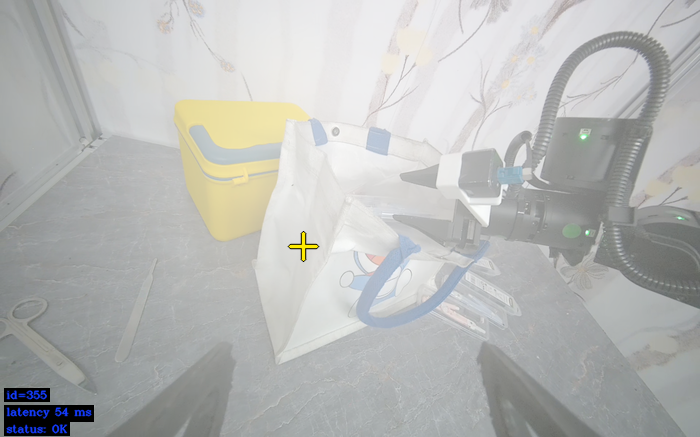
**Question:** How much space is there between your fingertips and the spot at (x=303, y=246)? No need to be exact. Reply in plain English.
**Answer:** Something like 19 cm.

